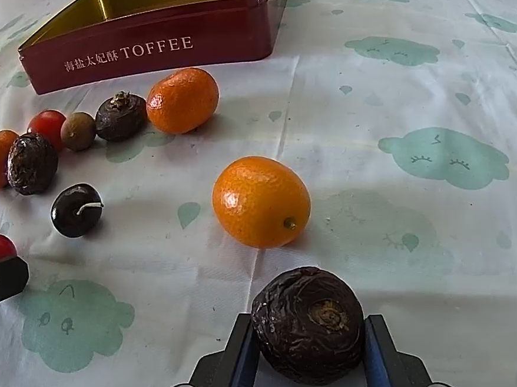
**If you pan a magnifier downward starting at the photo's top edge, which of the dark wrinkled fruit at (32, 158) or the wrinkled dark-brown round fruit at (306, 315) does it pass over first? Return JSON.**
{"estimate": "the dark wrinkled fruit"}

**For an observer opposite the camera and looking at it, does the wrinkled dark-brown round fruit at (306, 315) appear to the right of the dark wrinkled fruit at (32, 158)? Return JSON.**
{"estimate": "no"}

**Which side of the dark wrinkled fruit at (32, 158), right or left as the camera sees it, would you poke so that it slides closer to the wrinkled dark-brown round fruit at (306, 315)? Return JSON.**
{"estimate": "left"}

